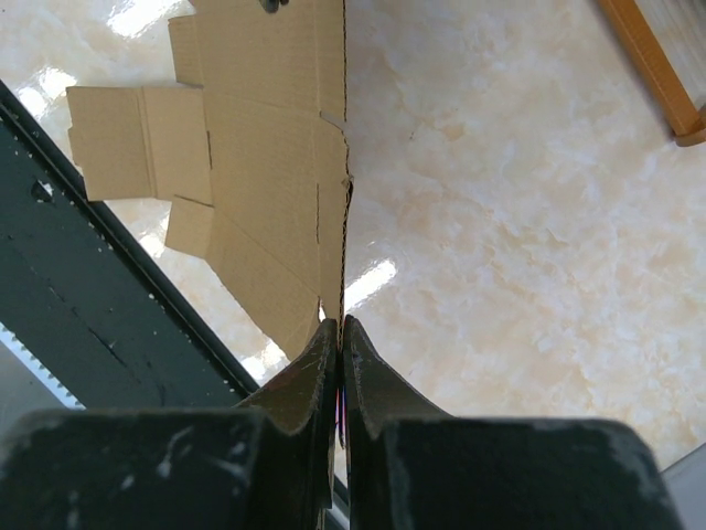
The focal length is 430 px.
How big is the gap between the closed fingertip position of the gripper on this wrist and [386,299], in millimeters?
251

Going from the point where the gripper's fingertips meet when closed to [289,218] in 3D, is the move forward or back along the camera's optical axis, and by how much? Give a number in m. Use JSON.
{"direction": "forward", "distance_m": 0.086}

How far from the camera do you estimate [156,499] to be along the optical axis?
0.097 ft

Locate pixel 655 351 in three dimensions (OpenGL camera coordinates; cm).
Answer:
(30.6, -8.4, -43.2)

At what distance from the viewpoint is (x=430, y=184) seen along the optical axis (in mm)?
381

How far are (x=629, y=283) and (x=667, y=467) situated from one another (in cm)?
21.8

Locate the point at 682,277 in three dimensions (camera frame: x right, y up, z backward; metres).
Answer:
(0.323, -0.009, -0.419)

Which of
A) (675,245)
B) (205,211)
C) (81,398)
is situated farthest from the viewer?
(675,245)

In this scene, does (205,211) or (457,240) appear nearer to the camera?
(205,211)

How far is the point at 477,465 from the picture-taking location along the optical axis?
0.103 feet

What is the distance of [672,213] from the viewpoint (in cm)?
40.5

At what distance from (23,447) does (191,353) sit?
1.256 ft

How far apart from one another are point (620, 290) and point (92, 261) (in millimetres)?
486

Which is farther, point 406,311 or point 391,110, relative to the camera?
point 406,311

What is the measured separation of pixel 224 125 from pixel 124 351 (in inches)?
8.81

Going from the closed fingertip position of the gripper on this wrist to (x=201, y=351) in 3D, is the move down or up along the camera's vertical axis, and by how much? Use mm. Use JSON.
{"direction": "down", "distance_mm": 55}

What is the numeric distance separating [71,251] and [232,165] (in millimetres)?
177

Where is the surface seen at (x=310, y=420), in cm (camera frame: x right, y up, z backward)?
(-0.7, -2.4, -6.9)

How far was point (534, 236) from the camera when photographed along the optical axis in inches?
15.66

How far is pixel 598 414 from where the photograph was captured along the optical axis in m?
0.441

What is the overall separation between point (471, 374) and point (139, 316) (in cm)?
31.2

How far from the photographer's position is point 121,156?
33.4 cm

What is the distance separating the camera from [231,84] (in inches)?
10.62

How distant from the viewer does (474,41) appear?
36.0 centimetres

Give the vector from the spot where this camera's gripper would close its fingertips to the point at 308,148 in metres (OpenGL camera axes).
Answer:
(-0.017, 0.076, -0.052)

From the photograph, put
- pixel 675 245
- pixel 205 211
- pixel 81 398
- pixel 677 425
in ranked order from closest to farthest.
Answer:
pixel 205 211
pixel 81 398
pixel 675 245
pixel 677 425

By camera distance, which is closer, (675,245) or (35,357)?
(35,357)
